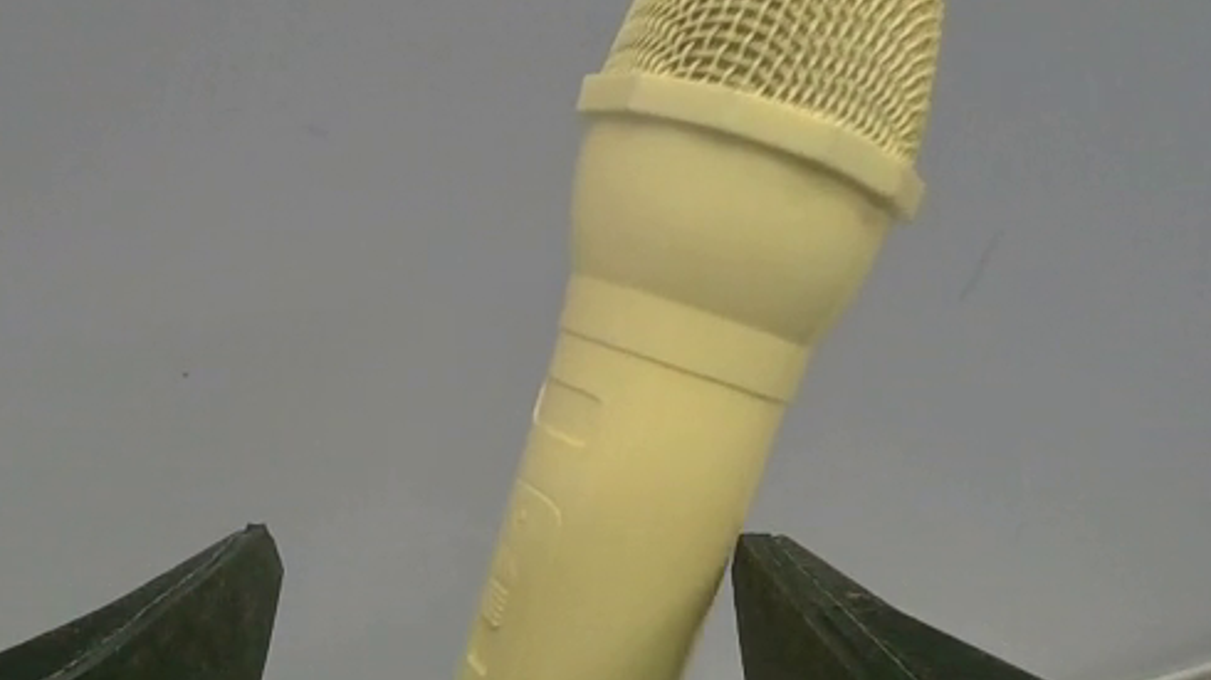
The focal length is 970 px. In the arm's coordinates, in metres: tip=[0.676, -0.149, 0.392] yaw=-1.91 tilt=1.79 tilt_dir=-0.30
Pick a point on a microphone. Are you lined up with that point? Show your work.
Microphone: pixel (757, 105)
Where the gripper would land, going straight down: (511, 561)
Offset right in the picture ≈ 0.019 m
Offset up in the picture ≈ 0.006 m
Picture right, in the arm's axes = (cos(yaw), sin(yaw)) = (cos(-1.91), sin(-1.91)) = (-0.333, -0.943)
Picture up, in the arm's axes = (-sin(yaw), cos(yaw)) = (0.943, -0.333)
Move = offset right × picture right + offset up × picture up = 0.019 × (-0.333, -0.943) + 0.006 × (0.943, -0.333) = (-0.001, -0.020) m
Target = tip + move = (0.676, -0.149) + (-0.001, -0.020) = (0.675, -0.169) m
Length of the move = √((-0.001)² + (-0.020)²) = 0.02002 m
Lined up (within 0.02 m)? 0.02002 ≥ 0.02, so no
